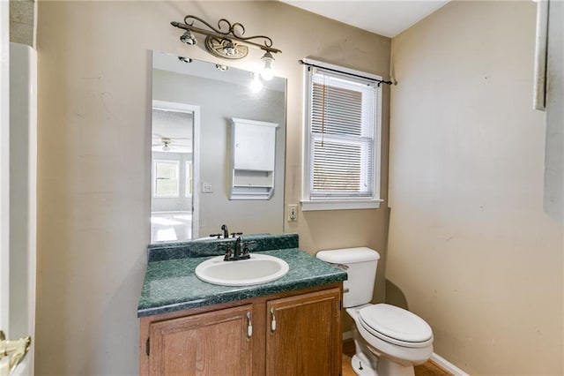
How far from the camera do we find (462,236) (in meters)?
1.68

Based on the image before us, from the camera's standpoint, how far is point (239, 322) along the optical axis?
3.66 feet

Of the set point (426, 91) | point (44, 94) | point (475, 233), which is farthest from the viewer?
point (426, 91)

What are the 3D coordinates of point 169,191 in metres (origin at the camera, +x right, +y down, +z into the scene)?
(-0.66, 0.02, 1.51)

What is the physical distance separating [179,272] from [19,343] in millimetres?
699

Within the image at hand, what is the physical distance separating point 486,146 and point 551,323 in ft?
3.16

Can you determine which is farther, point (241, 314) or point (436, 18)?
point (436, 18)

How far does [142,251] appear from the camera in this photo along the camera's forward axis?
57.5 inches

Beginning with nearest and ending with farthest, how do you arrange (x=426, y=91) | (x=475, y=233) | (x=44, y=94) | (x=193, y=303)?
(x=193, y=303) → (x=44, y=94) → (x=475, y=233) → (x=426, y=91)

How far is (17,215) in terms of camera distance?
1.16 meters

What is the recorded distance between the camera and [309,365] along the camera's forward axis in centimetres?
126

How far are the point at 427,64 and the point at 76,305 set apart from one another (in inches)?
105

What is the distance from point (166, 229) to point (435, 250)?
1.82 metres

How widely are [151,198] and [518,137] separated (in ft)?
6.79

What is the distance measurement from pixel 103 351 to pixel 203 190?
1.00 m

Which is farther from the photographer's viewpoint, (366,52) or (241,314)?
(366,52)

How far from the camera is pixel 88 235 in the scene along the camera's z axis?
1.36 metres

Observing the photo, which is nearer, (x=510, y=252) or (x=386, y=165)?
(x=510, y=252)

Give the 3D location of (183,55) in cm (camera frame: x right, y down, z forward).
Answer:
(-58, -79, 153)

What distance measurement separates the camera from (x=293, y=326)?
1224mm

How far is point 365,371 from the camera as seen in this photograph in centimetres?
172

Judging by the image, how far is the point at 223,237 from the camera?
5.36 feet

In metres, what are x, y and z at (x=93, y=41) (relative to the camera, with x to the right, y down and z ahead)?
(-0.99, -0.76, 1.35)
